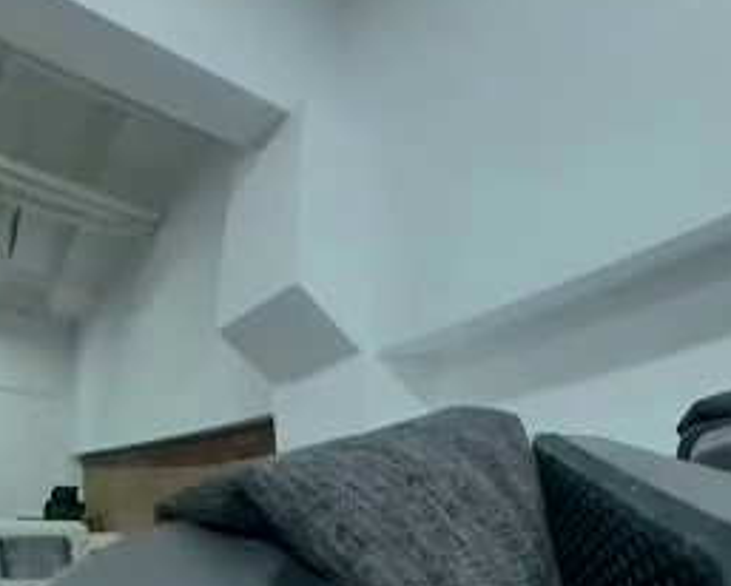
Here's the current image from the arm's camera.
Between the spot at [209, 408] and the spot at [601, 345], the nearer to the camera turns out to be the spot at [601, 345].
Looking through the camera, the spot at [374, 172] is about 44.1 inches away.
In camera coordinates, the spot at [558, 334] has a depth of 31.7 inches.
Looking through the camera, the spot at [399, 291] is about 38.0 inches away.
